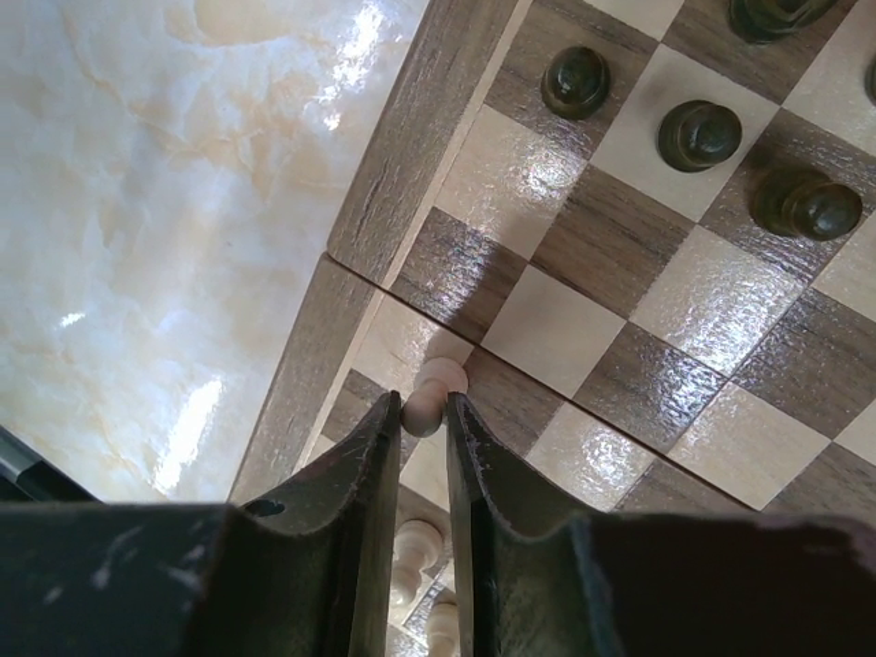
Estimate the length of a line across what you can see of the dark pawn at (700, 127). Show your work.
Real size ≈ 1.3 cm
Edges: (700, 100), (700, 170)
Size in pixels = 170 - 100 = 70 px
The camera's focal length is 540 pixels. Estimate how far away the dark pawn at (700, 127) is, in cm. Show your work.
Distance = focal length · real size / size in pixels = 540 · 1.3 / 70 = 10.0 cm
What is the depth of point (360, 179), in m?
0.152
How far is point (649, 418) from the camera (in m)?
0.150
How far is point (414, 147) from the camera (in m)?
0.144
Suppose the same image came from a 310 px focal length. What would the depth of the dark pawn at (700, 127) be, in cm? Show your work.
Distance = focal length · real size / size in pixels = 310 · 1.3 / 70 = 5.8 cm
